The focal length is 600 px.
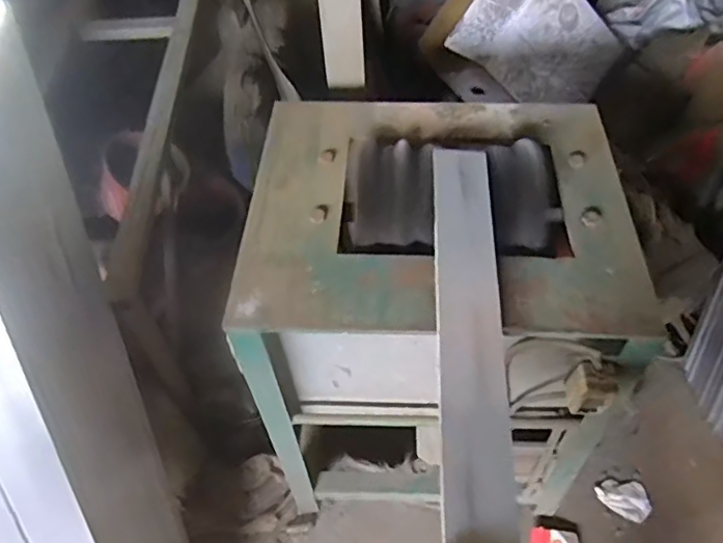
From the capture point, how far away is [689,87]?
1.515 meters

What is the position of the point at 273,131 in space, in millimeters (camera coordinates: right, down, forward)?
(-147, -236, 1008)

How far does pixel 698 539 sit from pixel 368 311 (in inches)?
40.27

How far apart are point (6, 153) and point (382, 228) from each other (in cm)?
48.4

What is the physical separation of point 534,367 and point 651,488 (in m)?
0.632

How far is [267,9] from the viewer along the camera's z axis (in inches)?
83.40

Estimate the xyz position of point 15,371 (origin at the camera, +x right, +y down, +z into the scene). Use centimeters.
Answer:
(-38.9, 11.1, 70.2)

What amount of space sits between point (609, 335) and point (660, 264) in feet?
2.208

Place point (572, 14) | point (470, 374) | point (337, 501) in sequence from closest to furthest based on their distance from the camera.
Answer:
point (470, 374) < point (337, 501) < point (572, 14)

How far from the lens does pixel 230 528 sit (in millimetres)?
1321

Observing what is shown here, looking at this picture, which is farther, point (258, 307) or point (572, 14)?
point (572, 14)

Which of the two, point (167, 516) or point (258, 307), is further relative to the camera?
point (167, 516)

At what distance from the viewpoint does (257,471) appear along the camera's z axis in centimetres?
134.7

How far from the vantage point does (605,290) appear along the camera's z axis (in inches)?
32.13

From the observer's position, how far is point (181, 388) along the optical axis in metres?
1.259

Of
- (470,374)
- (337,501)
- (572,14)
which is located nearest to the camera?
(470,374)

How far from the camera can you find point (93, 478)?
2.834ft

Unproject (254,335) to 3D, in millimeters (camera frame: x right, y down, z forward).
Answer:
(-143, 86, 818)

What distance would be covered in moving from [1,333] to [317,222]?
0.423m

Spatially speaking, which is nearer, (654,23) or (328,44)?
(328,44)

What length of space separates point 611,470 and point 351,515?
0.610m

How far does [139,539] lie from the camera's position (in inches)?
39.64

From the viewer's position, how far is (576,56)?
1.684 meters
